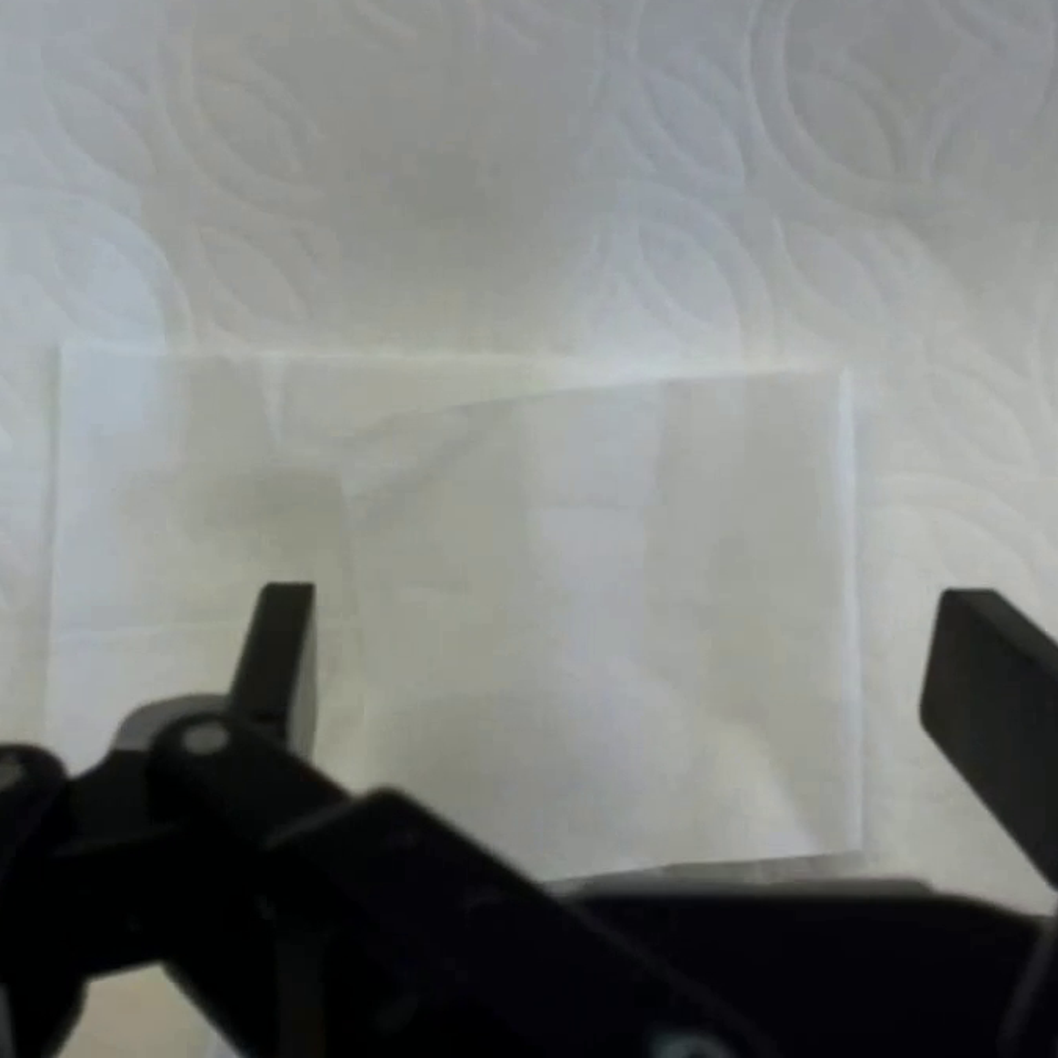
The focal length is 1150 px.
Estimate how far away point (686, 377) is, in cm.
20.6
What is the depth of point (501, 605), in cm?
20.8
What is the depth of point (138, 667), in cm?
21.2
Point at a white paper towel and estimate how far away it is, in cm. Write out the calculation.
Location: (576, 545)
Endpoints: (54, 601), (856, 631)
Size in pixels = √((856 - 54)² + (631 - 601)²) = 803 px
Actual size ≈ 14.5 cm
Distance = focal length × actual size / size in pixels = 1150 × 14.5 / 803 = 20.8 cm
